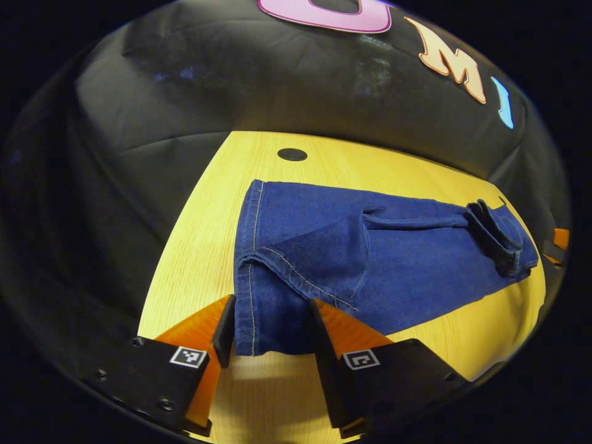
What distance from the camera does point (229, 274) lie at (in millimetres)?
160

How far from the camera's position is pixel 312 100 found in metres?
0.346

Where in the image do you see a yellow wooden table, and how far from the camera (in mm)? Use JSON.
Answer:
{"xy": [196, 246], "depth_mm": 175}

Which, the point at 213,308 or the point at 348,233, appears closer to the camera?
the point at 213,308

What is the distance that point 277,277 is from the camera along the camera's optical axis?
151 mm

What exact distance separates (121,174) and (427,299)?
66.9cm

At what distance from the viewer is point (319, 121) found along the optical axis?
1.285 ft

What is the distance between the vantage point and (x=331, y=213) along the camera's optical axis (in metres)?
0.221

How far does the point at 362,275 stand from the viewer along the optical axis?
6.51 inches

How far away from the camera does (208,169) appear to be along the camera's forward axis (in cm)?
28.0

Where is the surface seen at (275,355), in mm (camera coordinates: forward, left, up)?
(111, 12, -109)

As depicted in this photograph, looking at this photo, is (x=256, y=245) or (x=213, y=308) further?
(x=256, y=245)

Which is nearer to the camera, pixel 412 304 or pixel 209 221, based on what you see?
pixel 412 304

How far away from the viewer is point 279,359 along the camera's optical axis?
0.110 metres

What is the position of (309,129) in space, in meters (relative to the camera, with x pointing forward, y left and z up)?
(0.411, -0.037, 0.242)

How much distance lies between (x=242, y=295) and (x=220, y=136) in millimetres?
419

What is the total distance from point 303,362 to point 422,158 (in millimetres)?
609

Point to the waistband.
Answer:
(492, 238)
